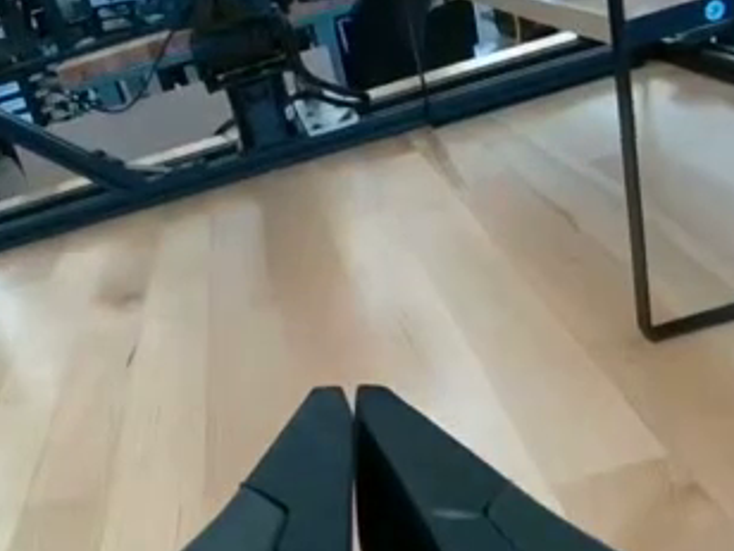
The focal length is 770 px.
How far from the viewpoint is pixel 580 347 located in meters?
0.381

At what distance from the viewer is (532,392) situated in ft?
1.177

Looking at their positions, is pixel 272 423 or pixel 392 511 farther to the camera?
pixel 272 423

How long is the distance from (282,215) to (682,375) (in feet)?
1.174

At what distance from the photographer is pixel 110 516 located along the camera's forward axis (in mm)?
341

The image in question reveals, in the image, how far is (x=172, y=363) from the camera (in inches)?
17.76

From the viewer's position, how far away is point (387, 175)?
655 mm

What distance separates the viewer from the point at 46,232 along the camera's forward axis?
724mm

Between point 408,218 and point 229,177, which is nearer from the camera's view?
point 408,218

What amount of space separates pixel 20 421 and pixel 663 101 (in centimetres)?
53.7

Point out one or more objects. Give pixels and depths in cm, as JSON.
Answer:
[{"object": "table", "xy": [208, 349], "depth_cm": 45.9}]

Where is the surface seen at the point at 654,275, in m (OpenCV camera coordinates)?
(0.148, 0.000, 0.423)

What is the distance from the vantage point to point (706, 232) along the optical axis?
0.452m

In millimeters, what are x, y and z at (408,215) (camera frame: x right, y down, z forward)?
(28, -42, 567)

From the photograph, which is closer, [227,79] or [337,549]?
[337,549]

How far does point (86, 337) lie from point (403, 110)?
0.372 m

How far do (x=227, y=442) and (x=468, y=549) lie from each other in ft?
1.065

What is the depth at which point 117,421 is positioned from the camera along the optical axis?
41.1 centimetres
